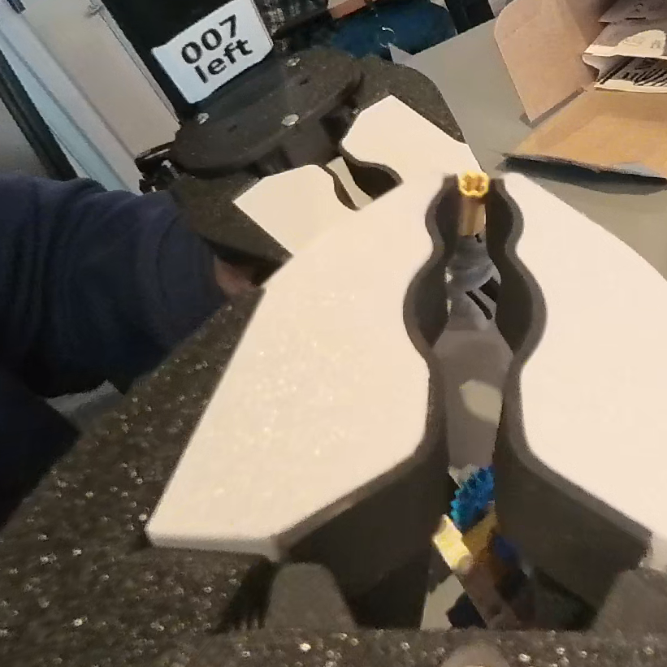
* **camera depth of the point at column 543, row 240:** 102 millimetres
* **camera depth of the point at column 468, row 535:** 183 millimetres
* **camera depth of the point at column 49, row 50:** 3256 millimetres
